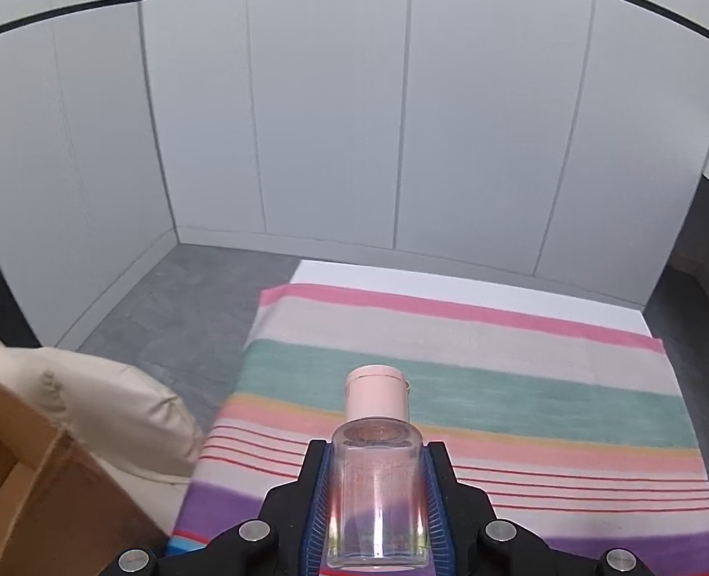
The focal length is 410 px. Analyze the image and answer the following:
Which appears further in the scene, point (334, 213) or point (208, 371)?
point (334, 213)

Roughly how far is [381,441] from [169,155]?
1526 millimetres

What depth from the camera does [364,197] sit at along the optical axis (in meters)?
1.258

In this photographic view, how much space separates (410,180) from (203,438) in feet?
3.255

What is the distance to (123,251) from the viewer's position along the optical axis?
1270mm

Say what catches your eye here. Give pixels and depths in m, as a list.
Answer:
- pink cap (377, 395): 0.114 m
- striped cloth (507, 394): 0.404 m
- cream cushion (99, 394): 0.330 m

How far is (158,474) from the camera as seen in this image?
1.177 ft

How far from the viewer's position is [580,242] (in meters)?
1.116

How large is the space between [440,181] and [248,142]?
0.624 metres

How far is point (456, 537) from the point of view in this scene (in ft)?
0.220

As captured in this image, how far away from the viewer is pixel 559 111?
919mm

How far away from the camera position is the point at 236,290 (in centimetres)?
130.8

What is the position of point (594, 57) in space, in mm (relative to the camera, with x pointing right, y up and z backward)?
(603, 634, -795)

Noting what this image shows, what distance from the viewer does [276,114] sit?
116.0cm

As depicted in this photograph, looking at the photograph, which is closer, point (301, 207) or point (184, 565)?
point (184, 565)

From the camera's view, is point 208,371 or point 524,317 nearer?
point 524,317

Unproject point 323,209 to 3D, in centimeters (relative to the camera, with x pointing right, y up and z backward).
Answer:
(-10.1, 26.2, -132.1)

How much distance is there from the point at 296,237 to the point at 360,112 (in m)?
0.510
